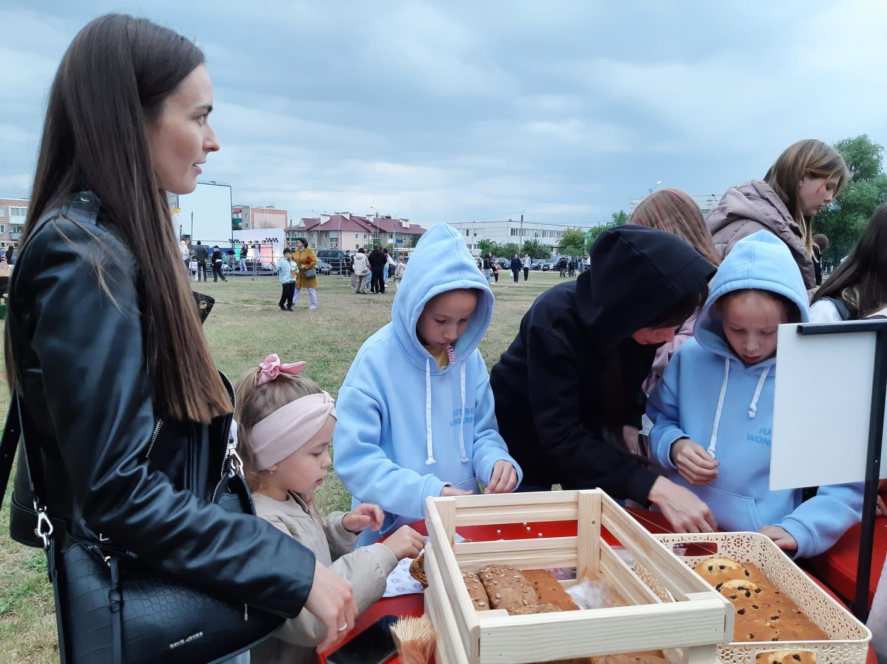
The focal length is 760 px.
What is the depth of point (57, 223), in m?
0.836
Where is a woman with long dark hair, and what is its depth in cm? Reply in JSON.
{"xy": [137, 338], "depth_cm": 85.0}
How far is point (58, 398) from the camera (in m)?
0.806
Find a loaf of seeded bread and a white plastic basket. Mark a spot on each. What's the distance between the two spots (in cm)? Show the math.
Loaf of seeded bread: pixel (549, 589), depth ~ 103.8 cm
White plastic basket: pixel (787, 583), depth ~ 110.5 cm
Gap across the image ~ 35.4 cm
Depth gap = 110.5 - 103.8 = 6.7 cm
Distance = sqrt(gap across the image**2 + depth gap**2) = sqrt(35.4**2 + 6.7**2) = 36.0 cm
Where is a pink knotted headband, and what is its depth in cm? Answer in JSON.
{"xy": [290, 428], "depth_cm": 134.4}
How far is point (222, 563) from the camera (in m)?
0.866
